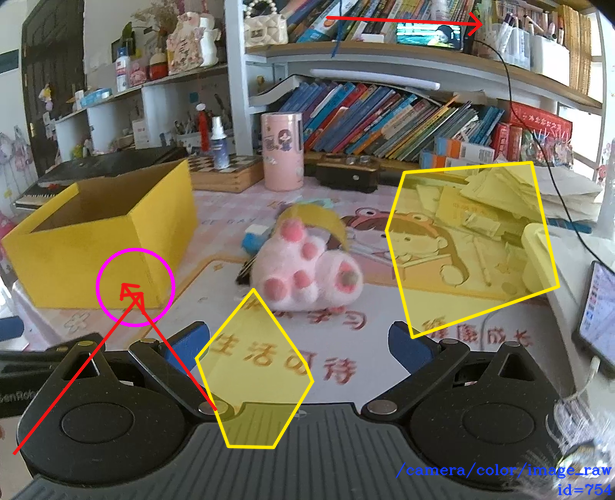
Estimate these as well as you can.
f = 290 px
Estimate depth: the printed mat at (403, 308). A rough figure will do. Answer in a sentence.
The scene depth at the printed mat at (403, 308) is 12 inches.

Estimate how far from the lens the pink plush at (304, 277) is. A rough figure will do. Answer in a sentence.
From where the picture was taken, the pink plush at (304, 277) is about 10 inches away.

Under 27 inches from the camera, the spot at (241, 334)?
Yep

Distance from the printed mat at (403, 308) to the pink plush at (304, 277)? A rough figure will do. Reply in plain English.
Straight-line distance, the pink plush at (304, 277) to the printed mat at (403, 308): 5 inches.

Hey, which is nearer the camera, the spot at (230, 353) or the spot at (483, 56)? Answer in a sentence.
Depth-wise, of the spot at (230, 353) and the spot at (483, 56), the nearer is the spot at (230, 353).

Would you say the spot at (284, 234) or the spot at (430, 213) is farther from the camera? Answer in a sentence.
Of the pair the spot at (284, 234) and the spot at (430, 213), the one farther out is the spot at (430, 213).

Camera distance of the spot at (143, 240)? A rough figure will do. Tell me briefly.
The spot at (143, 240) is at a depth of 10 inches.

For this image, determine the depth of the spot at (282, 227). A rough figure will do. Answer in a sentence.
The distance between the lens and the spot at (282, 227) is 11 inches.

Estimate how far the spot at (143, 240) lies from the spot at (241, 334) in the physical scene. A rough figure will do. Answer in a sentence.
The actual distance between the spot at (241, 334) and the spot at (143, 240) is close to 5 inches.

